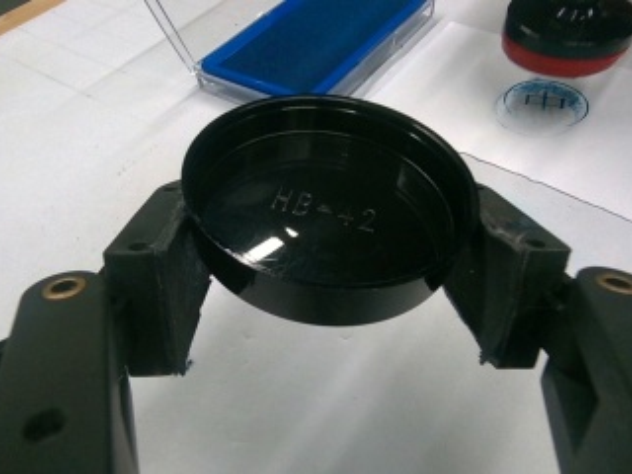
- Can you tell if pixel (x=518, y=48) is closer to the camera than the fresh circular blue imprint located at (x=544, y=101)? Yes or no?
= yes
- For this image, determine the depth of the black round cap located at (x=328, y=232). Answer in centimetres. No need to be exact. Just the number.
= 11
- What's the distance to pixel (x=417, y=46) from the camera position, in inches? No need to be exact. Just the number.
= 10
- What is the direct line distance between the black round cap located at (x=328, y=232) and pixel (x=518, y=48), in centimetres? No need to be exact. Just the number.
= 14
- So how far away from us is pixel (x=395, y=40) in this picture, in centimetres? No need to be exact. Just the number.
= 26
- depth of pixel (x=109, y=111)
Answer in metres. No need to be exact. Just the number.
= 0.26
